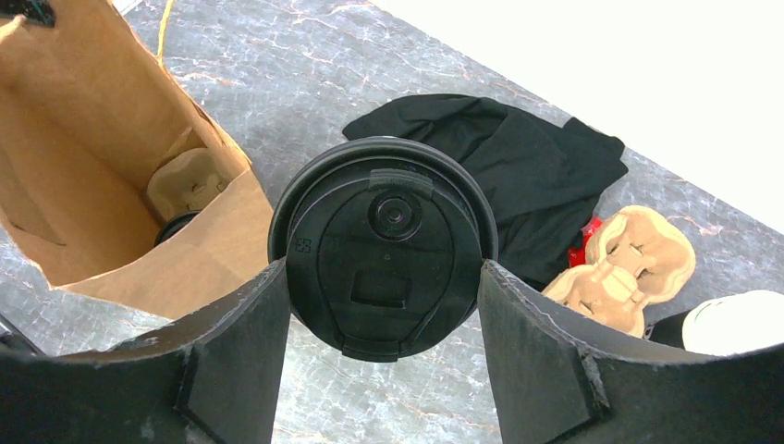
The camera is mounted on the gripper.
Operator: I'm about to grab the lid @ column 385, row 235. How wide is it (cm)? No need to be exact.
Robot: ~8 centimeters
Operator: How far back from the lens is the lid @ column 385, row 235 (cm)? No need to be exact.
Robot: ~14 centimeters
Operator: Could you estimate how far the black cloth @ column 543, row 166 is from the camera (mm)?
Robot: ~502 millimeters
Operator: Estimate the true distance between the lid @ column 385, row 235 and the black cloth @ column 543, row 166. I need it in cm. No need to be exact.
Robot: ~42 centimeters
